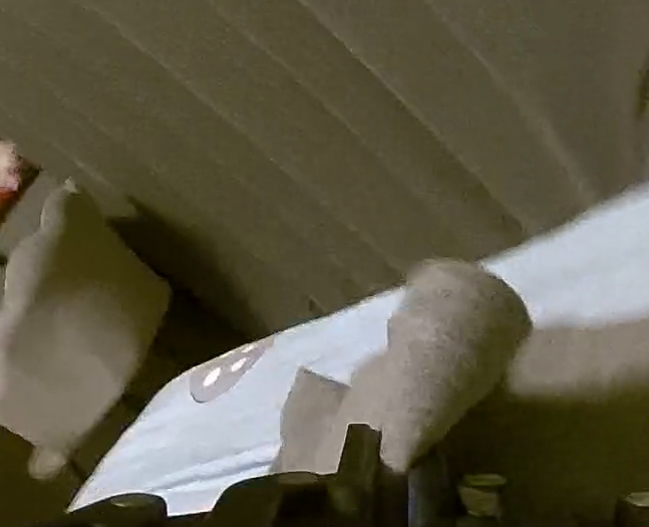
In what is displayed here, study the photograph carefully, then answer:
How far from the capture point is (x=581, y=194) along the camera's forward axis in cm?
103.5

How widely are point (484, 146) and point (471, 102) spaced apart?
82mm

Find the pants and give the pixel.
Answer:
(447,352)

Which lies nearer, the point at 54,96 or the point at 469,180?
the point at 469,180

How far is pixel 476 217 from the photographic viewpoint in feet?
3.87

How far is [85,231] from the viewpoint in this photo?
135.5 cm

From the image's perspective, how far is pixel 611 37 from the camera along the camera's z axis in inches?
32.08

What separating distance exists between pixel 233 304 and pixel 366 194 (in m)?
0.64

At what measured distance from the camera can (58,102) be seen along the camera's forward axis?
1411mm

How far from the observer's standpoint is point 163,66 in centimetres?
119.9

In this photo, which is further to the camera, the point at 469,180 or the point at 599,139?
the point at 469,180

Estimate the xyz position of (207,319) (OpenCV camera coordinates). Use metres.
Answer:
(-0.293, 0.139, 1.849)

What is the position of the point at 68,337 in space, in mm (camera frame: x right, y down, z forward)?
(-461, 132, 1291)

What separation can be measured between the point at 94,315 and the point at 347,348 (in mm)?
1014

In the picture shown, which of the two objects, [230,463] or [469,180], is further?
[469,180]

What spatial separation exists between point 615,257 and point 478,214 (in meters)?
0.88

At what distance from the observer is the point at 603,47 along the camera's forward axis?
0.83 meters

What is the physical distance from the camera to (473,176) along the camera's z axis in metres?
1.11
